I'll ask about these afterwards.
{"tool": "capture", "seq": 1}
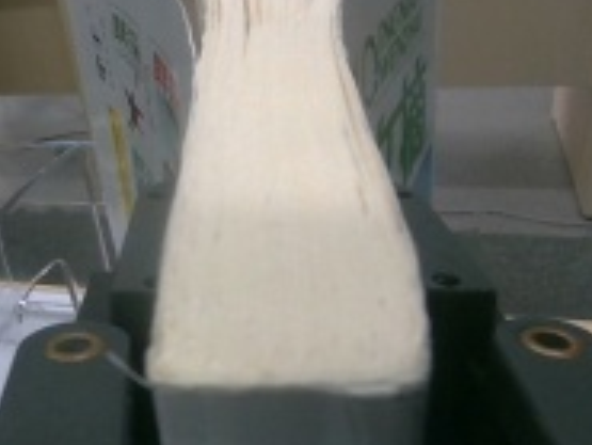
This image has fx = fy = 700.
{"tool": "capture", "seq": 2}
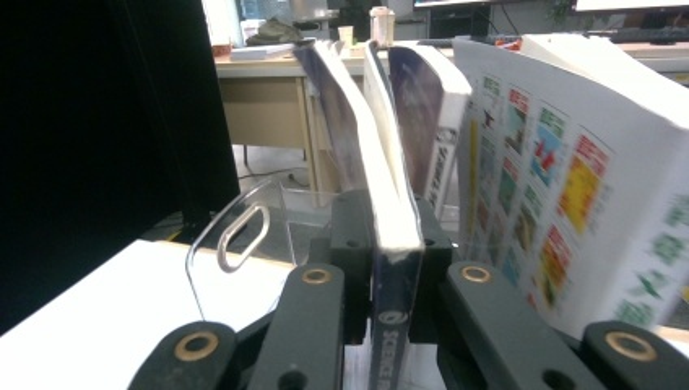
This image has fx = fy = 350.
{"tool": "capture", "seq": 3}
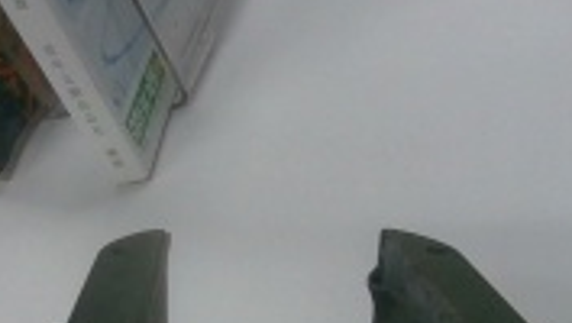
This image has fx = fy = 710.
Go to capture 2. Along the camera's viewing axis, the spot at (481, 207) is 0.24 metres out.
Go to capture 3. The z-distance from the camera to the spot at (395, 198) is 0.24 metres.
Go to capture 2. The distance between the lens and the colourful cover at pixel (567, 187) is 0.13 metres.
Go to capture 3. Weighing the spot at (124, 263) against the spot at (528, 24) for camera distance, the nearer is the spot at (124, 263).
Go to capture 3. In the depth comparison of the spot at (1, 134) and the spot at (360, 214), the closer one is the spot at (360, 214).
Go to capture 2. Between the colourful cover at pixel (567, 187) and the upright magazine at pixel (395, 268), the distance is 0.09 metres.
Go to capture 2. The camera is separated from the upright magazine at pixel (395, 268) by 0.07 metres.
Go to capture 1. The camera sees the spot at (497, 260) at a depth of 1.56 metres.
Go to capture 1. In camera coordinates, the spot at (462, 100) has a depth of 2.25 metres.
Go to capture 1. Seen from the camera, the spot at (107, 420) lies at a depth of 0.06 metres.
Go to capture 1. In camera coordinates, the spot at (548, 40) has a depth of 1.46 metres.
